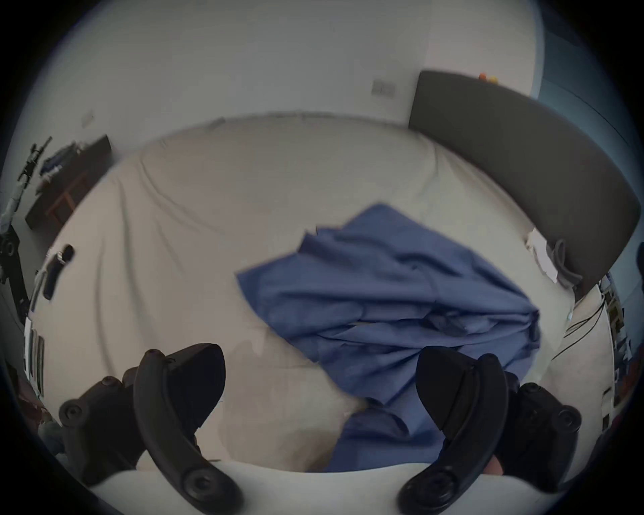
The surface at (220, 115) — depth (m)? ~0.79 meters
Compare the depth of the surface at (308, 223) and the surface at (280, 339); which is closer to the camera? the surface at (280, 339)
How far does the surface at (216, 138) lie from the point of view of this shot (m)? ~0.52 meters
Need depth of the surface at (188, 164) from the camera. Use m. ~0.40 meters
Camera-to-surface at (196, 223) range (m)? ~0.26 meters
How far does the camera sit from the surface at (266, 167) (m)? ~0.38 meters
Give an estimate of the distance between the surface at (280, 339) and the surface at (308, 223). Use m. ~0.17 meters
